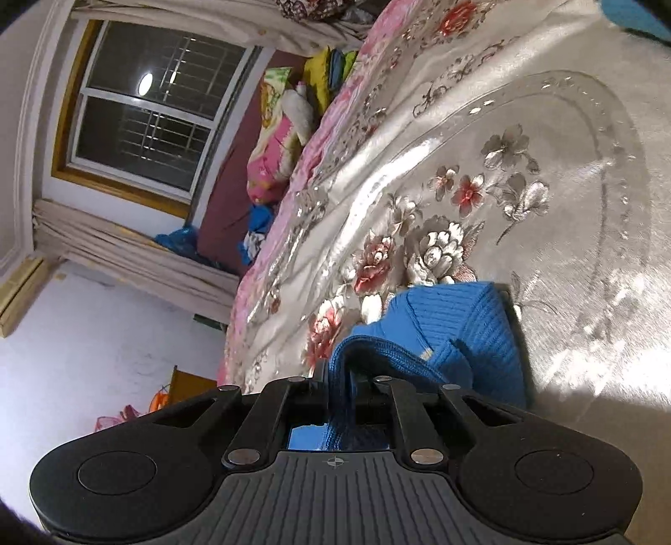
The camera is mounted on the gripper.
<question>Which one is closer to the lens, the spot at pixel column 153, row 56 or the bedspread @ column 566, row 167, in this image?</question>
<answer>The bedspread @ column 566, row 167</answer>
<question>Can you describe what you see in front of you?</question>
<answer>A black gripper is at a ribbed knit item lying on a shiny floral bedspread, with a window, long curtains and a pile of colourful fabrics in the room behind.</answer>
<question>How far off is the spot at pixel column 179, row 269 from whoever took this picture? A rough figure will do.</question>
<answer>About 218 centimeters</answer>
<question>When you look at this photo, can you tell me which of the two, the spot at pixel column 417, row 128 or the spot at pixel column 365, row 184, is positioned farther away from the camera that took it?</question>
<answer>The spot at pixel column 365, row 184</answer>
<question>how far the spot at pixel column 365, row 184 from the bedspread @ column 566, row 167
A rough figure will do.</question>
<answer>About 31 centimeters</answer>
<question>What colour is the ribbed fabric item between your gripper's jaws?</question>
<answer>Blue</answer>
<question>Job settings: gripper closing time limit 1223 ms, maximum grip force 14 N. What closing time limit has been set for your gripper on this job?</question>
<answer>1223 ms</answer>
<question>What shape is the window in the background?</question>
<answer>Rectangular</answer>
